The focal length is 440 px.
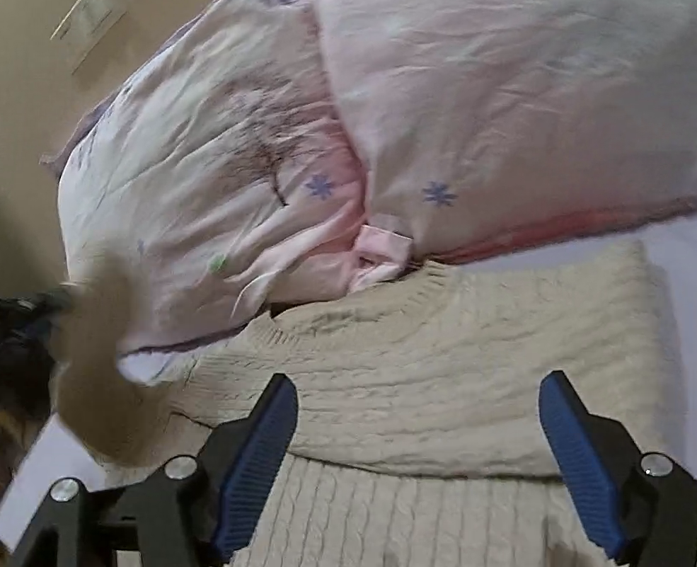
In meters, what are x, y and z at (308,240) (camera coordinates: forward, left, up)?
(0.401, 0.037, 0.040)

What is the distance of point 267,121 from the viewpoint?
1.239 feet

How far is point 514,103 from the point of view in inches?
10.00

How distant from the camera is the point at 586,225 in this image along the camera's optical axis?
292mm

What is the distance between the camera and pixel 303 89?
0.37 metres

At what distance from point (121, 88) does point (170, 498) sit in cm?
55.4

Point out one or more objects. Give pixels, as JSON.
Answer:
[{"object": "cream cable-knit sweater", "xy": [422, 398]}, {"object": "lifted sleeve", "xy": [97, 370]}, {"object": "wall switch plate", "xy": [90, 20]}]

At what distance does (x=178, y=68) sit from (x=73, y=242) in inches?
13.11

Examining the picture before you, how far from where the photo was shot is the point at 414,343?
303 mm

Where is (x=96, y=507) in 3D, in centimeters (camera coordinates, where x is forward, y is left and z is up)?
(7.2, 5.6, -4.7)

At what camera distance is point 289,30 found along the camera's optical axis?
35.8 centimetres

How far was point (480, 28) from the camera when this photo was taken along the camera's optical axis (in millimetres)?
238

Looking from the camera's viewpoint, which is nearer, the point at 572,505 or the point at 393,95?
the point at 572,505

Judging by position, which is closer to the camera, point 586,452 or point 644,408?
point 586,452

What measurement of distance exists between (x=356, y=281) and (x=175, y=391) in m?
0.23

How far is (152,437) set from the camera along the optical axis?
1.297 ft

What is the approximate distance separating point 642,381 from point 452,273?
174 millimetres

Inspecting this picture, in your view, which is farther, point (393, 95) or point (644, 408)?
point (393, 95)
